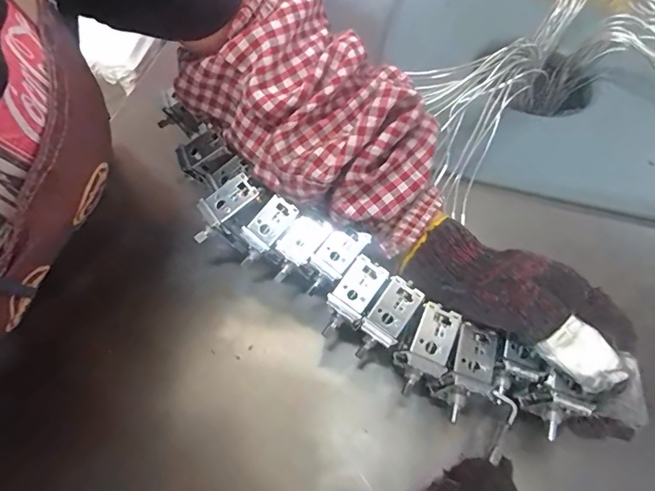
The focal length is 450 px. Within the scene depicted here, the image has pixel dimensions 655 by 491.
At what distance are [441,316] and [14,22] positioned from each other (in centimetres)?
25.3

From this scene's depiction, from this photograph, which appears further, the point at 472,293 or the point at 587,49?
the point at 587,49

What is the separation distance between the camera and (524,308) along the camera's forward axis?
24.2 cm

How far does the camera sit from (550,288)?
0.251m

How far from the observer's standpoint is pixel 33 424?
12.82 inches

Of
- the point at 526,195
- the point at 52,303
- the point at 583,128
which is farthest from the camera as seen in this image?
the point at 583,128

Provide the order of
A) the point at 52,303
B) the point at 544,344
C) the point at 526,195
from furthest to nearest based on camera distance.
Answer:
1. the point at 526,195
2. the point at 52,303
3. the point at 544,344

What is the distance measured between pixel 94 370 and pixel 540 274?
34.1cm

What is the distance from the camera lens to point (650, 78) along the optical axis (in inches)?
19.41

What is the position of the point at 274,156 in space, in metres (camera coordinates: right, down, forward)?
(-0.031, -0.053, 0.268)

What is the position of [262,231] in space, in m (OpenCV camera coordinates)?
(-0.044, -0.010, 0.308)

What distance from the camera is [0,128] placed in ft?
0.612

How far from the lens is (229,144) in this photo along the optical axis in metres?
0.322

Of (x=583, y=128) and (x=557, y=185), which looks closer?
(x=557, y=185)

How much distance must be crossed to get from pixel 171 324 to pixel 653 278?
0.419 metres

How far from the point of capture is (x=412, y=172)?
0.278m

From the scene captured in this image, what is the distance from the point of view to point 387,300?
0.909 ft

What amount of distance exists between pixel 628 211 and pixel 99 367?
0.476m

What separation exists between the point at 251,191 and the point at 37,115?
131 millimetres

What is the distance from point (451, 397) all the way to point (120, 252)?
0.314 meters

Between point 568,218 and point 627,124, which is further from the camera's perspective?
point 627,124

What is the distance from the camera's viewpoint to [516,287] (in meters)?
0.248

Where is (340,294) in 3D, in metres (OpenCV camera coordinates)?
(0.008, 0.031, 0.282)
